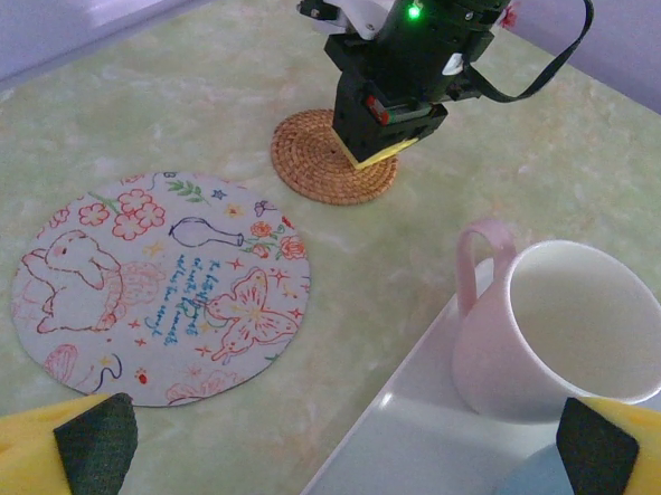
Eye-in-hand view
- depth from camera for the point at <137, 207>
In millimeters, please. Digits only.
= 315
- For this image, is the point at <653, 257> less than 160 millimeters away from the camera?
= Nope.
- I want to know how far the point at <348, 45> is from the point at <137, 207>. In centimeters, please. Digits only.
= 18.3
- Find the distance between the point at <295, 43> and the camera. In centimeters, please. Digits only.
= 45.1
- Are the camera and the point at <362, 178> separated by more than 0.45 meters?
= Nope.
